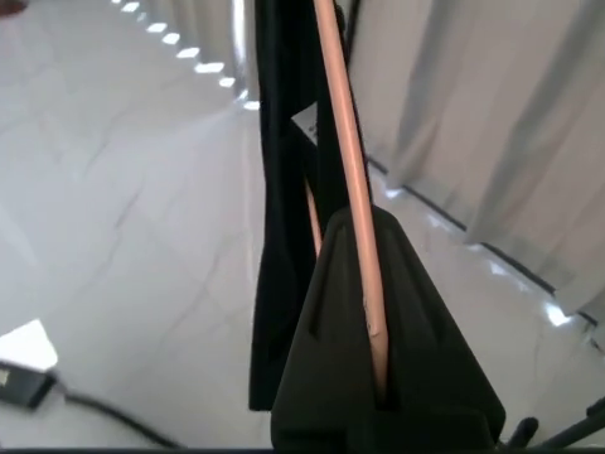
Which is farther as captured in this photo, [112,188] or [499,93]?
[112,188]

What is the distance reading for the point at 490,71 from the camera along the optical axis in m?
1.258

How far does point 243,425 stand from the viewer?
1072 mm

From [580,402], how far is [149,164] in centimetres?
174.5

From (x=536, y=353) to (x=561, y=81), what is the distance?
33.01 inches

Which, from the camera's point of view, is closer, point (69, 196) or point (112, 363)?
point (112, 363)

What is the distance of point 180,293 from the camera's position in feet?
4.341

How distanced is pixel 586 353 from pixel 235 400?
1.129 m

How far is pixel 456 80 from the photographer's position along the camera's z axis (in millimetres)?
1374

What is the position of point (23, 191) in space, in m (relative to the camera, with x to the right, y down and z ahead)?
(-1.027, -0.132, 1.549)

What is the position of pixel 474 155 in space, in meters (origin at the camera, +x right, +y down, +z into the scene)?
(0.628, -0.260, 1.455)

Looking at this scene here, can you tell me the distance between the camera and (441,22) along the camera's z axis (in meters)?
1.275

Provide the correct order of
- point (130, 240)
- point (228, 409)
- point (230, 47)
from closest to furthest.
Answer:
1. point (228, 409)
2. point (130, 240)
3. point (230, 47)

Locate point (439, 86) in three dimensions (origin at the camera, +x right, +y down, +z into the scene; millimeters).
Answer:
(485, -499, 1420)

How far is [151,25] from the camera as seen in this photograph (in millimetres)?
2499

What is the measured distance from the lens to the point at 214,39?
2113mm

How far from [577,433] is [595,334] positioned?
0.743 m

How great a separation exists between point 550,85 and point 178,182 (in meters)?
1.332

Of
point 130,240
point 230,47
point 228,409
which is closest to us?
point 228,409

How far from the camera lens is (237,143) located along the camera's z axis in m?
1.846

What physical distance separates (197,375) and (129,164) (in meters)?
0.955

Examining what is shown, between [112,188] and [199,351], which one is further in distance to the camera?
[112,188]

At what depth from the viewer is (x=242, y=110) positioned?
6.590ft
